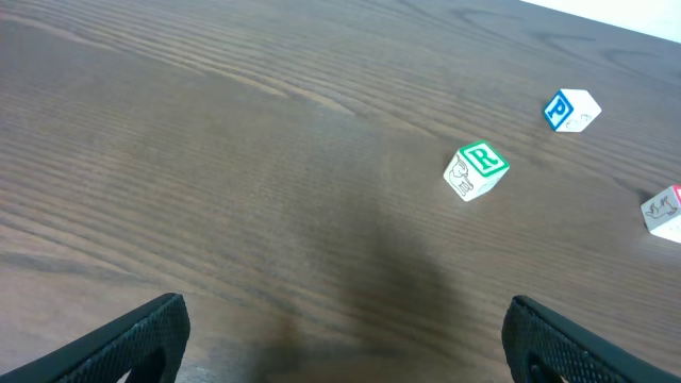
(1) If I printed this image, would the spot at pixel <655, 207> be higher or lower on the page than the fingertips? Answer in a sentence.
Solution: In the image, the spot at pixel <655, 207> appears higher than the fingertips.
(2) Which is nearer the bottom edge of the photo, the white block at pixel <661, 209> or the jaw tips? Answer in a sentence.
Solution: The jaw tips are closer to the bottom edge than the white block at pixel <661, 209>.
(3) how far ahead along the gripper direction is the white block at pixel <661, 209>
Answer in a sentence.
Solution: Projected onto the approach axis, the distance from the fingertips to the white block at pixel <661, 209> comes to 6.6 inches.
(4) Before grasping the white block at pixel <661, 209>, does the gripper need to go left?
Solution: No
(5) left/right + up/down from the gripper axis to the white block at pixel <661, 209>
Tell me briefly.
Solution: Go 9.9 inches right and 2.3 inches down.
